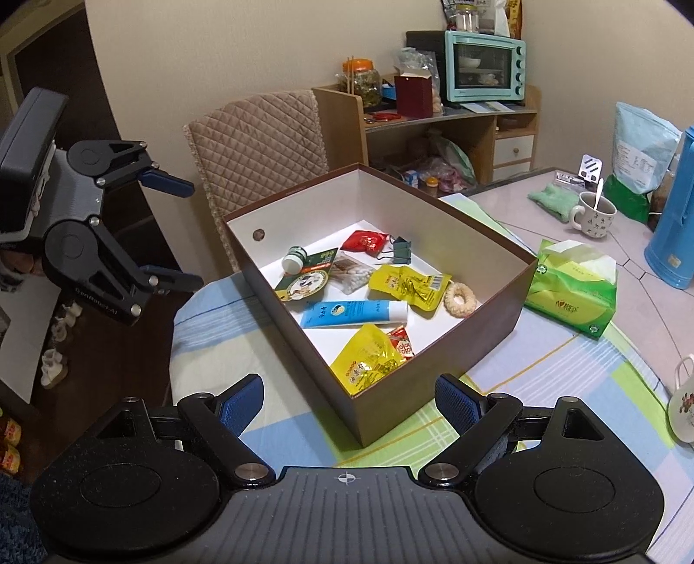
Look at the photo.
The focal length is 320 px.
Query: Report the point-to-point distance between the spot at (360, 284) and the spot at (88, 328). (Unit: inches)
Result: Around 80.7 inches
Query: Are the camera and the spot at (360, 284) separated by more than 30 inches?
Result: No
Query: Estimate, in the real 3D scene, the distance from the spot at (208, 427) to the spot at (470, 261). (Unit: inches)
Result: Around 15.3 inches
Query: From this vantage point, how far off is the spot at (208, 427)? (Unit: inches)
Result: Around 2.9 inches
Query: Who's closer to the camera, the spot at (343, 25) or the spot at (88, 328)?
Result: The spot at (343, 25)
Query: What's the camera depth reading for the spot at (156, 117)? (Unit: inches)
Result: Around 34.9 inches
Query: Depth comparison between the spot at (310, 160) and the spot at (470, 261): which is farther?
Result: The spot at (310, 160)
